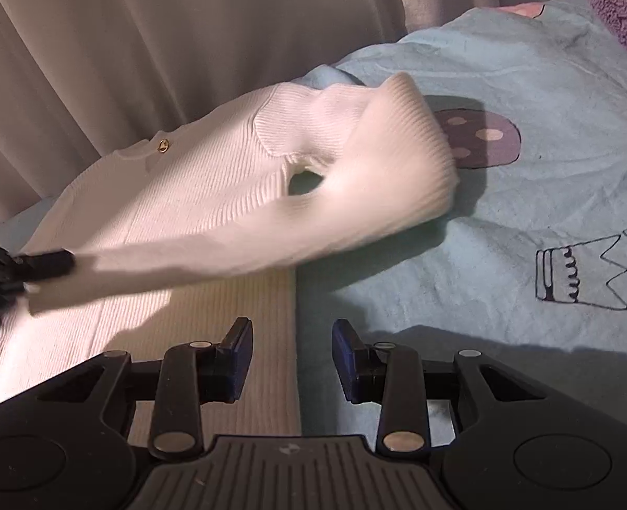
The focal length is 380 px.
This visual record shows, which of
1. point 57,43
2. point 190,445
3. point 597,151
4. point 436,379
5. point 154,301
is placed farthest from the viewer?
point 57,43

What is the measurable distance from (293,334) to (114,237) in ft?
0.79

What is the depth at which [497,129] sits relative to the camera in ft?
0.82

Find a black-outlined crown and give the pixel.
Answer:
(589, 272)

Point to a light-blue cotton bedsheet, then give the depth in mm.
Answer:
(570, 133), 217 mm

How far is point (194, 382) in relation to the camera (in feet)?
0.25

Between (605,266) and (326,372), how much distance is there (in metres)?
0.15

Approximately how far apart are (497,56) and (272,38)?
0.32 meters

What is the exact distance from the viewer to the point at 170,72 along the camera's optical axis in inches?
19.58

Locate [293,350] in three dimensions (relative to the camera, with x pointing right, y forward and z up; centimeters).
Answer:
(-1.0, 19.4, -4.8)

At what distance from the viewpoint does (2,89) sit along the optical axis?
0.43 meters

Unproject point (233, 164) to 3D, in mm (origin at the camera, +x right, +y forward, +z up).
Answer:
(-71, 340, 81)

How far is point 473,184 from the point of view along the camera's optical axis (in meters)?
0.23

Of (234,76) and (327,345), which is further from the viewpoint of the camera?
(234,76)

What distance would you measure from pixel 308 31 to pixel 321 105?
0.711 feet

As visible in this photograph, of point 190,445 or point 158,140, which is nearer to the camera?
point 190,445

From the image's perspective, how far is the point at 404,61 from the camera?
1.165 feet

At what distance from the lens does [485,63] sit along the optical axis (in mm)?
304

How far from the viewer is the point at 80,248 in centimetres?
36.1

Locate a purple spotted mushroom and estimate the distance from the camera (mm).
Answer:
(487,139), 249 mm
